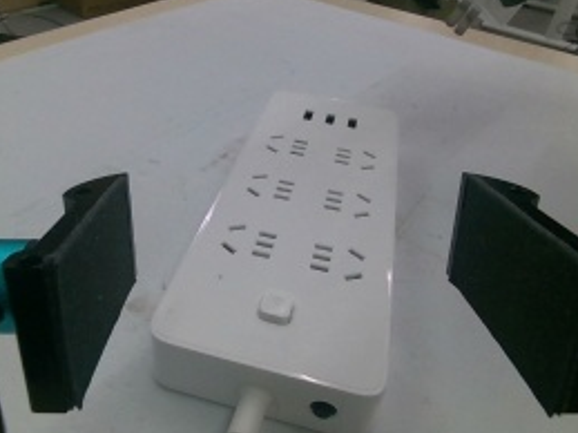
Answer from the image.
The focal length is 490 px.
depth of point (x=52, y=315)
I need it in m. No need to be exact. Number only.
0.07
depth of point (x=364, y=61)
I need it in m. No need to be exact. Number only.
0.47
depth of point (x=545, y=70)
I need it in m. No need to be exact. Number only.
0.50
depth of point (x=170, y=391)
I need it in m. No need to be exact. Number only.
0.19
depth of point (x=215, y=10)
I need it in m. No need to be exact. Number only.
0.55
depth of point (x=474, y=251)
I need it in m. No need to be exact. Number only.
0.11
